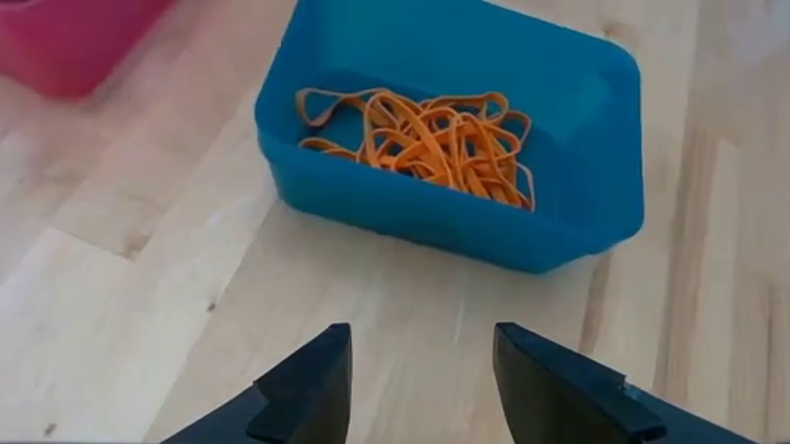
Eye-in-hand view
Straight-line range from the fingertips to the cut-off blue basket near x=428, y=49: 23.2 cm.
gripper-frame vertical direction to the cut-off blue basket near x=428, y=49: Up.
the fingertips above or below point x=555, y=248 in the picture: Below.
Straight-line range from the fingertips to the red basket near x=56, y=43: 23.8 cm.
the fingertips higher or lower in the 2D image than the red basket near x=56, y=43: Lower.
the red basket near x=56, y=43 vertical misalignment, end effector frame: Up 8.0 cm.
